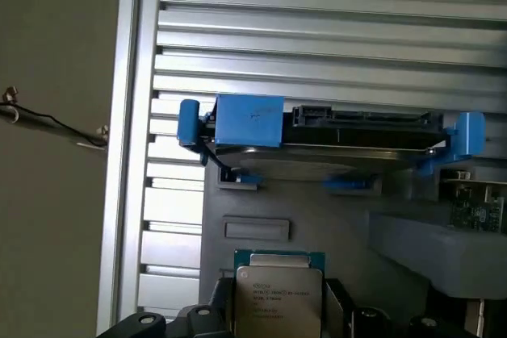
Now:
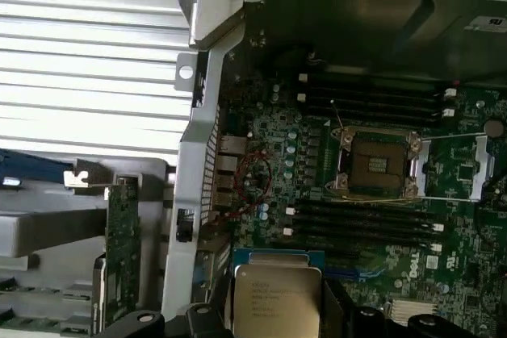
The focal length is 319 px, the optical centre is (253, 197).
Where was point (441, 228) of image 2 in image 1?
out of view
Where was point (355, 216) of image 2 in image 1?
out of view
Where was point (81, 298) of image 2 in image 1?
hidden
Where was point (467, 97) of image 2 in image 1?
out of view
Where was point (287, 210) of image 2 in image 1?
out of view
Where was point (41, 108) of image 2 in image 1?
[283, 81]
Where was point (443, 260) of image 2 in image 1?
out of view
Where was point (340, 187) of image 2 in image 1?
out of view
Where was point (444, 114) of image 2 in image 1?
out of view
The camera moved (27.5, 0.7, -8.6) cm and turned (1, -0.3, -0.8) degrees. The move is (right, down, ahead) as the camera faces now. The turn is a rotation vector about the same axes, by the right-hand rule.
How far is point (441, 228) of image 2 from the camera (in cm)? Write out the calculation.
Same point in image 1: out of view, so can't triangulate
Depth ≈ 31.4 cm
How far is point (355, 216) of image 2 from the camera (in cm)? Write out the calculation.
Same point in image 1: out of view, so can't triangulate
Depth ≈ 33.4 cm
